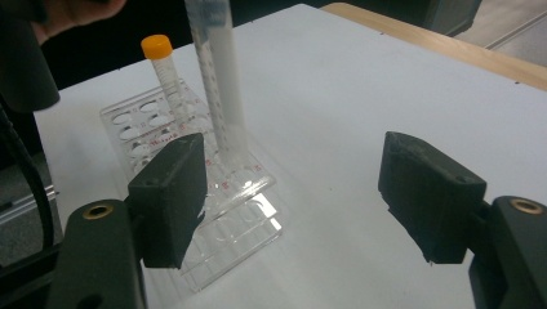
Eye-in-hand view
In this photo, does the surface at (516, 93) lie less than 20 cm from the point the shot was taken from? No
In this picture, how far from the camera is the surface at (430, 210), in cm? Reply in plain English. The camera sees the surface at (430, 210) at a depth of 7 cm.
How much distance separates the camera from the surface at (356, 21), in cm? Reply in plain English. The surface at (356, 21) lies at roughly 53 cm from the camera.
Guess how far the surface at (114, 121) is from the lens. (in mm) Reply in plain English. In camera coordinates, the surface at (114, 121) has a depth of 233 mm.
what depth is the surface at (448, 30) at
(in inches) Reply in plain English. In camera coordinates, the surface at (448, 30) has a depth of 63 in.
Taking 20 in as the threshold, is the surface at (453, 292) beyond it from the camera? No
